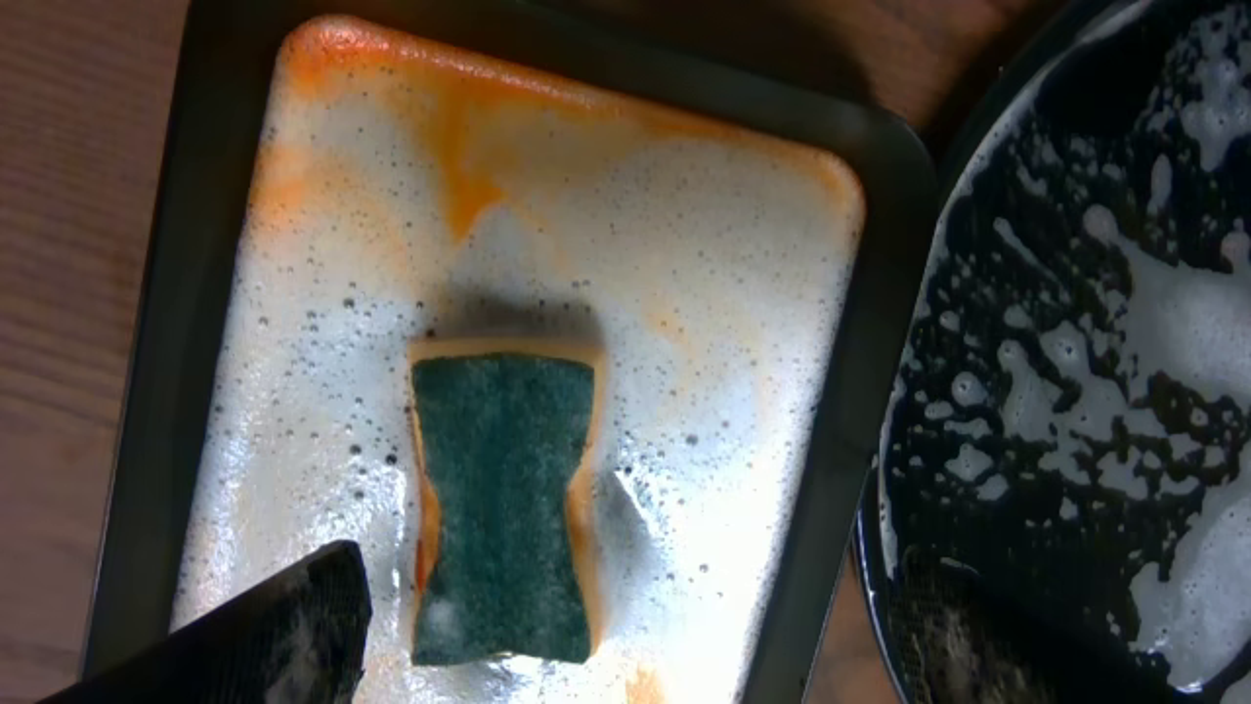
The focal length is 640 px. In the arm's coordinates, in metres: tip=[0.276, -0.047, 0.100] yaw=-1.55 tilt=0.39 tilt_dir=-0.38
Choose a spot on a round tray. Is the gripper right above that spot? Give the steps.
Round tray: at (1097, 352)
Going straight down, the gripper lands at: (580, 449)
Gap right in the image ≈ 0.184 m
Gap up in the image ≈ 0.023 m
Image right, in the arm's axes = (cos(yaw), sin(yaw)) = (cos(-1.55), sin(-1.55)) = (0.021, -1.000)
Image up, in the arm's axes = (-sin(yaw), cos(yaw)) = (1.000, 0.021)
Move = gap right × image right + gap up × image up = 0.184 × (0.021, -1.000) + 0.023 × (1.000, 0.021) = (0.027, -0.184) m
Target = tip + move = (0.276, -0.047) + (0.027, -0.184) = (0.303, -0.231) m
Length of the move = √(0.027² + (-0.184)²) = 0.186 m
Lined up (within 0.02 m)? 0.186 ≥ 0.02, so no
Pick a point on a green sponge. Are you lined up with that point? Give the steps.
Green sponge: at (503, 497)
Going straight down, the gripper lands at: (580, 449)
Gap right in the image ≈ -0.020 m
Gap up in the image ≈ -0.013 m
Image right, in the arm's axes = (cos(yaw), sin(yaw)) = (cos(-1.55), sin(-1.55)) = (0.021, -1.000)
Image up, in the arm's axes = (-sin(yaw), cos(yaw)) = (1.000, 0.021)
Move = gap right × image right + gap up × image up = -0.020 × (0.021, -1.000) + (-0.013) × (1.000, 0.021) = (-0.013, 0.020) m
Target = tip + move = (0.276, -0.047) + (-0.013, 0.020) = (0.263, -0.027) m
Length of the move = √((-0.013)² + 0.020²) = 0.024 m
Lined up (within 0.02 m)? 0.024 ≥ 0.02, so no
